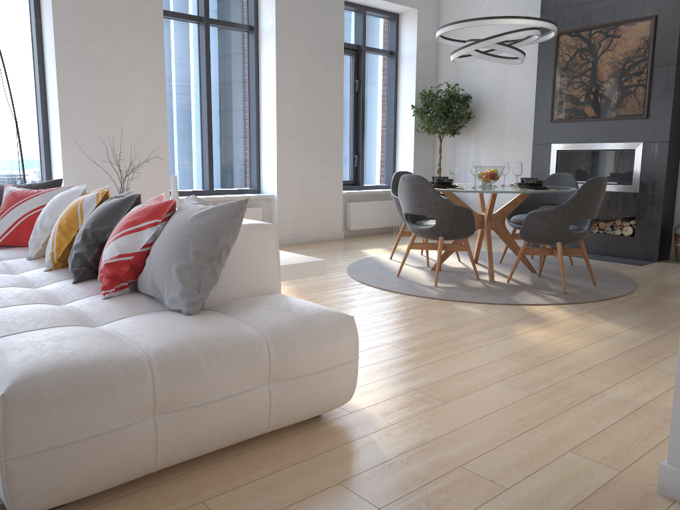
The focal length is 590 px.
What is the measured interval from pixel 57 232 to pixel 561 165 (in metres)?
5.48

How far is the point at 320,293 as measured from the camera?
14.7 feet

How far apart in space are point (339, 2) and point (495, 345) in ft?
17.1

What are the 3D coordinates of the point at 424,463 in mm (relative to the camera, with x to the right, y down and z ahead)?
(282, 694, 1964)

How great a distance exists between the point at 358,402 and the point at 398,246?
15.0 ft

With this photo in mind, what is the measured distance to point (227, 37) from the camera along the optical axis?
21.7 feet

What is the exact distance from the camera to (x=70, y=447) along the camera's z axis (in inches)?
62.8

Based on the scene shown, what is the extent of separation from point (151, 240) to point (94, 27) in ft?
12.2

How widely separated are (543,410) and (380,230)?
582 cm

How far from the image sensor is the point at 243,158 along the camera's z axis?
6.94m

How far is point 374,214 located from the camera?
7878 mm

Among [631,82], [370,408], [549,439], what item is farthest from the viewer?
[631,82]

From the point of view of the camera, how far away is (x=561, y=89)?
21.6 feet

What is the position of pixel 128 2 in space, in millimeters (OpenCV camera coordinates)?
(-1945, -2324, 5417)

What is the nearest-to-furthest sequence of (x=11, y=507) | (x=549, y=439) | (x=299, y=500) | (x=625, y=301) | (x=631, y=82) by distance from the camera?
(x=11, y=507) < (x=299, y=500) < (x=549, y=439) < (x=625, y=301) < (x=631, y=82)

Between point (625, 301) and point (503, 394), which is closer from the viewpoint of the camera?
point (503, 394)

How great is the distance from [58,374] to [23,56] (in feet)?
15.7

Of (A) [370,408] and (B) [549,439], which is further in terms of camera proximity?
(A) [370,408]

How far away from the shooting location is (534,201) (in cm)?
594

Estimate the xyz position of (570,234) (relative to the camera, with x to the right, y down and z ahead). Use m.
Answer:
(1.76, -0.15, 4.49)

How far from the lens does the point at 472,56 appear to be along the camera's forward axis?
213 inches

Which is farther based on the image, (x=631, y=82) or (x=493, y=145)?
(x=493, y=145)

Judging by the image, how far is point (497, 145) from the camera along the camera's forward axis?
7.66m
